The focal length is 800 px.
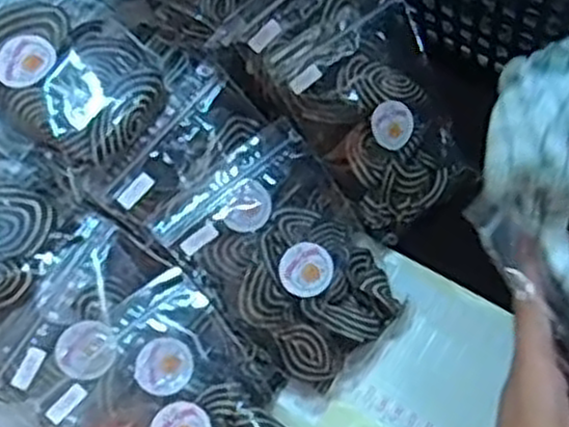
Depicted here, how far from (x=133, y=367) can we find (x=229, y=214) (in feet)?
0.310

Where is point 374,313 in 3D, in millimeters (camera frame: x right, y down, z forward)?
(52, 58, 464)

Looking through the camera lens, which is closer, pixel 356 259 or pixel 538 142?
pixel 538 142

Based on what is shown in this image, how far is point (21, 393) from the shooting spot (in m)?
0.424

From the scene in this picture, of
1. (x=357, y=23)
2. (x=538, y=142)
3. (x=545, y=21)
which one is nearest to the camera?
(x=538, y=142)

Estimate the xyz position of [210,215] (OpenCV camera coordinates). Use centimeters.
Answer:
(-3.9, 0.1, 44.6)

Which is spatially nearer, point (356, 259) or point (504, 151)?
point (504, 151)

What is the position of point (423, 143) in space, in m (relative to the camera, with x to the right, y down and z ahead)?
(0.087, -0.044, 0.494)

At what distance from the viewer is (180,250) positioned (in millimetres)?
439

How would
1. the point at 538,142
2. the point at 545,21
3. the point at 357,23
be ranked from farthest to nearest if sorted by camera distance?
the point at 357,23 → the point at 545,21 → the point at 538,142

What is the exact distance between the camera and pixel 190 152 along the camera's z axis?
1.490 feet

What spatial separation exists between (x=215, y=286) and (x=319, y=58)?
142mm

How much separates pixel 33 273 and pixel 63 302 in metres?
0.021

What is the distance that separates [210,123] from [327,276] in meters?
0.109

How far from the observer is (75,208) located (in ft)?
1.445

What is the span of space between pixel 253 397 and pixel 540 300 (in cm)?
18.1

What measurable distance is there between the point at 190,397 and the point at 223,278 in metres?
0.064

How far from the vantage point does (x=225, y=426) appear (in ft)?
1.420

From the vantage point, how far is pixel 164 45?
0.456 meters

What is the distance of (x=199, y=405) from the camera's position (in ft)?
1.417

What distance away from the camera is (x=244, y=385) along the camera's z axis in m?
0.447

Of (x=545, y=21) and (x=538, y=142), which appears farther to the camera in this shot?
(x=545, y=21)

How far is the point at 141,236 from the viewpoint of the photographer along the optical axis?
1.465ft
